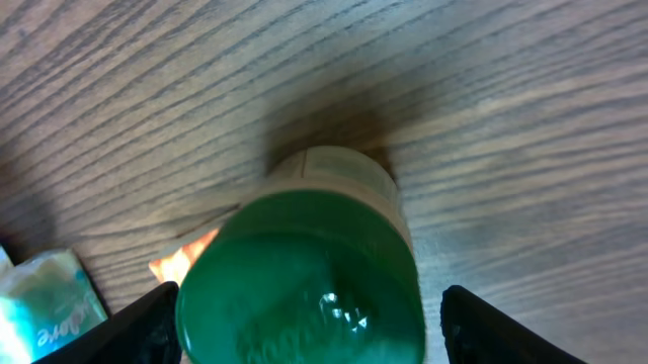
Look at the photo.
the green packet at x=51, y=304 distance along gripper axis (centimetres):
5
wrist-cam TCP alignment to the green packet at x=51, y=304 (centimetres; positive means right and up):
-14, -6
